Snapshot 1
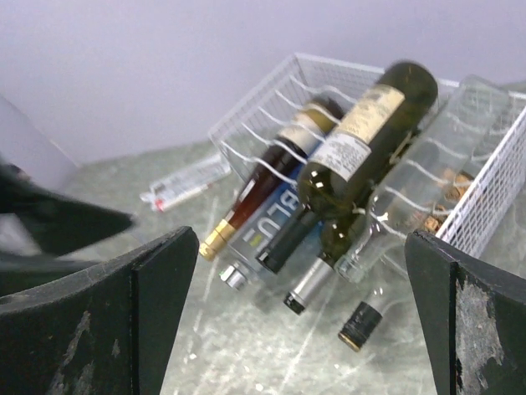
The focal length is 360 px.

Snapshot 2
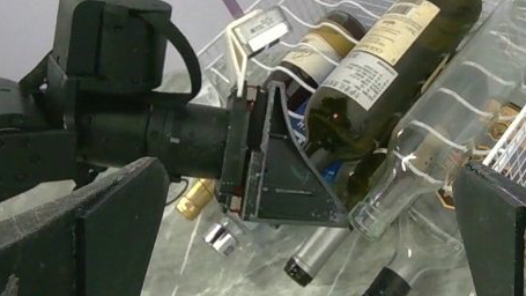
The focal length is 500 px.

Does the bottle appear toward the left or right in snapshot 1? Right
